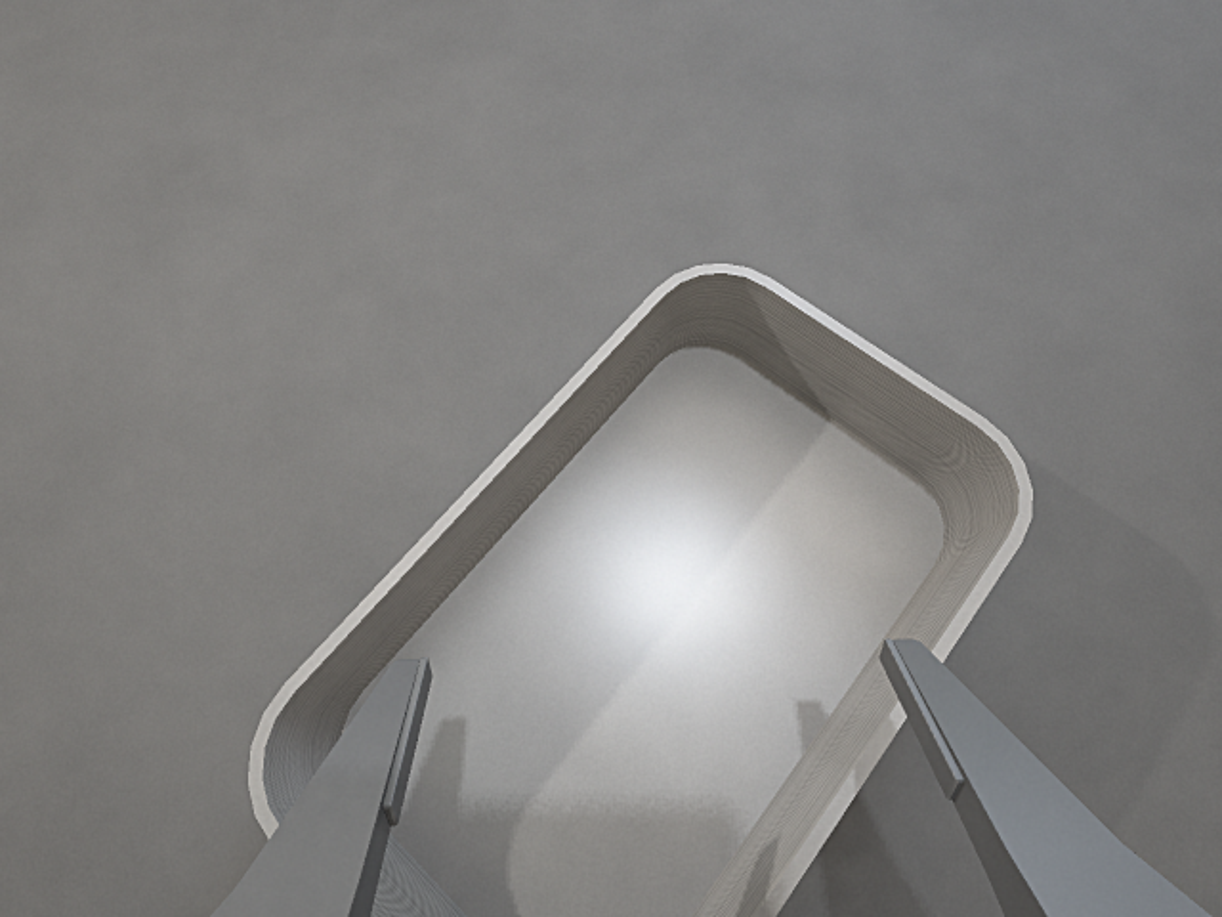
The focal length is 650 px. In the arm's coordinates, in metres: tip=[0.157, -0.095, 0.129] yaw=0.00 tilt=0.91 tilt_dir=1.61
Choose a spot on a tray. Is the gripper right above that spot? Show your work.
Tray: pixel (667, 618)
Where the gripper would land if lowered straight down: (649, 665)
Error right in the picture ~ 0.005 m
Error up in the picture ~ 0.013 m
Picture right, in the arm's axes = (cos(yaw), sin(yaw)) = (cos(0.00), sin(0.00)) = (1.000, 0.000)
Picture up, in the arm's axes = (-sin(yaw), cos(yaw)) = (0.000, 1.000)
Move = error right * picture right + error up * picture up = 0.005 * (1.000, 0.000) + 0.013 * (0.000, 1.000) = (0.005, 0.013) m
New position = tip + move = (0.157, -0.095) + (0.005, 0.013) = (0.162, -0.082) m
Distance to move = sqrt(0.005**2 + 0.013**2) = 0.014 m
Lined up (within 0.02 m)? 0.014 < 0.02, so yes
